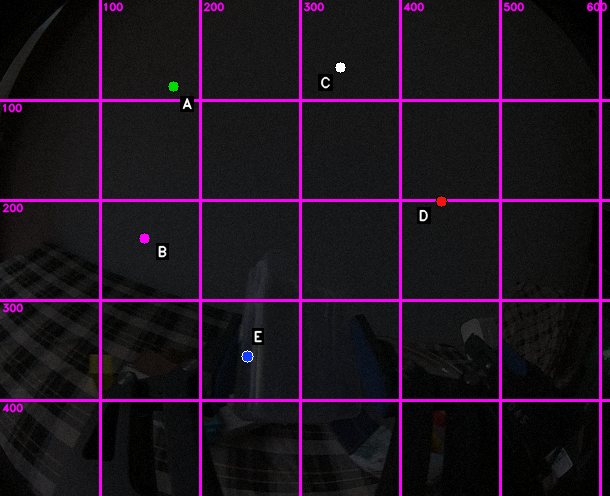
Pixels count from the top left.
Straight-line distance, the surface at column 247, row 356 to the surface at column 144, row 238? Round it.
37 centimeters

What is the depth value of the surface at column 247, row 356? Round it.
9 centimeters

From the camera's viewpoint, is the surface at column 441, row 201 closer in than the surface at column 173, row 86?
no

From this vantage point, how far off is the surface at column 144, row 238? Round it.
35 centimeters

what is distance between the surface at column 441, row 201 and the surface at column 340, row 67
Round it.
34 centimeters

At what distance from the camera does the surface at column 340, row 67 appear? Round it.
32 centimeters

